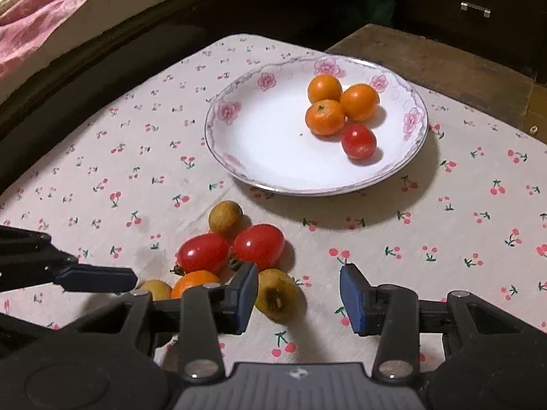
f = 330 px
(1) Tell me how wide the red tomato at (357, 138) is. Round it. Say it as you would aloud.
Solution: One inch
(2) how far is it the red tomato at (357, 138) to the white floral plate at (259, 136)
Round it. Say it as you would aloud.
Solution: Four inches
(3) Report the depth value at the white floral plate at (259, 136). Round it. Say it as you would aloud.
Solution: Eleven inches
